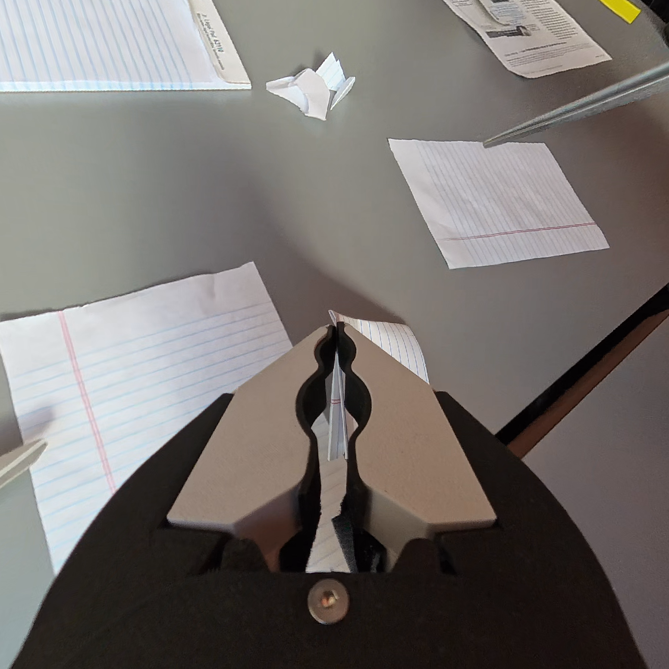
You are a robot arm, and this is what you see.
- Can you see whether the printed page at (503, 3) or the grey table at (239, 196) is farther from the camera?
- the printed page
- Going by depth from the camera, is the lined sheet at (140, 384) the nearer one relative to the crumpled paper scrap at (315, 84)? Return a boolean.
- true
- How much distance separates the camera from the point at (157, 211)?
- ~21.5 centimeters
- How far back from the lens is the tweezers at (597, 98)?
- ~17.8 centimeters
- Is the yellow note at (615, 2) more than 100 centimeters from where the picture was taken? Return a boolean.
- false
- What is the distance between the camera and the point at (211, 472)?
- ~7.2 centimeters
